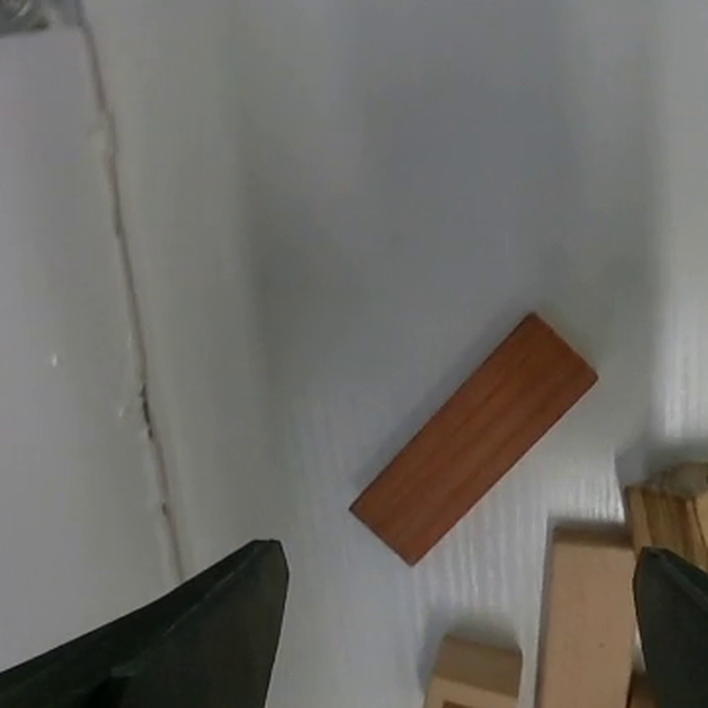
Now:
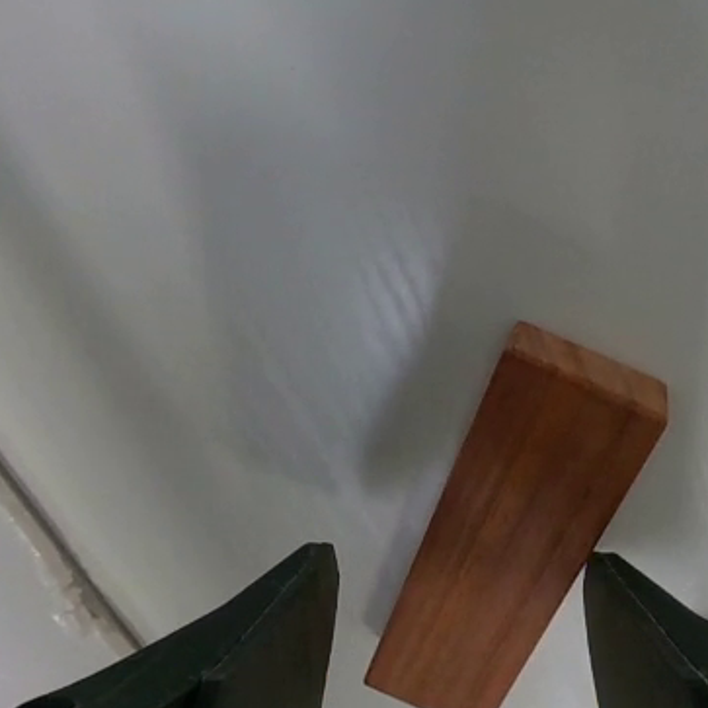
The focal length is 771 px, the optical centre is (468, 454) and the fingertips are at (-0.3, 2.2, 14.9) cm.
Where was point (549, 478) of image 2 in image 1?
[525, 392]
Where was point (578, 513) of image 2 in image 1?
[532, 420]
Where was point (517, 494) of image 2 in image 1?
[504, 397]
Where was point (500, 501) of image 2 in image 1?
[492, 399]
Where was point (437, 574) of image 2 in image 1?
[434, 439]
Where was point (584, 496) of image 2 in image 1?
[539, 410]
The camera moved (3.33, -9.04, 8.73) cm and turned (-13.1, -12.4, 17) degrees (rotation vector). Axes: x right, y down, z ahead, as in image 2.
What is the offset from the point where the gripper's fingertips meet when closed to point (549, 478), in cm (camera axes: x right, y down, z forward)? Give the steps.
In image 1: (525, 392)
Lens distortion: small
Corrected for the turn = (525, 392) rotated by (13.1, 12.4, -17) degrees = (653, 162)
Shift in y = 162 − 478 = -316 px
Pixels from centre = 162 − 454 = -292 px
Depth = (focal length × move down − pixels from centre × move ahead) / shift = (771 × (-9.04) − (-292) × 8.73) / (-316) = (-6969.84 − (-2549.16)) / (-316) = -4420.68 / (-316) = 14.0 cm
Right of the camera = (x − centre x) × depth / focal length = (549 − 468) × 14.0 / 771 = 1.5 cm
Down from the camera = (y − centre y) × depth / focal length = (478 − 454) × 14.0 / 771 = 0.4 cm
From the fingertips = (right, down, depth) − fingertips = (1.5, 0.4, 14.0) − (-0.3, 2.2, 14.9) = (1.8, -1.8, -0.9) cm
Between the fingers? maybe
